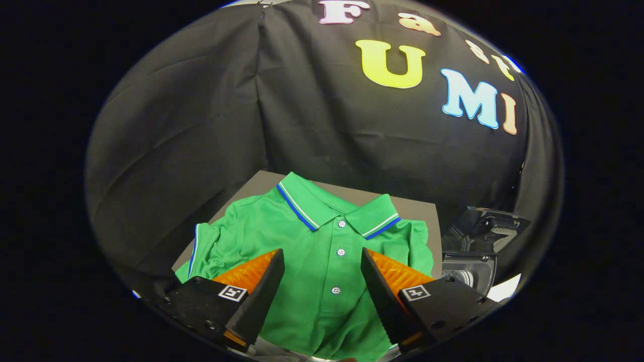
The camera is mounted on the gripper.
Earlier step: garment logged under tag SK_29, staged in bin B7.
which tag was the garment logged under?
SK_29
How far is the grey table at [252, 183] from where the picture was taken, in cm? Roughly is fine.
35
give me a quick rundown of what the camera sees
A green polo shirt with striped collar trim is laid out on a flat grey surface, with two black and orange gripper fingers over it. Black fabric hangs behind, with colourful cut-out letters stuck near the top. Part of a black device is visible at the right.
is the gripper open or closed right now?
open
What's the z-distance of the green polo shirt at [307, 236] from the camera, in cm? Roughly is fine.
21
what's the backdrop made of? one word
fabric
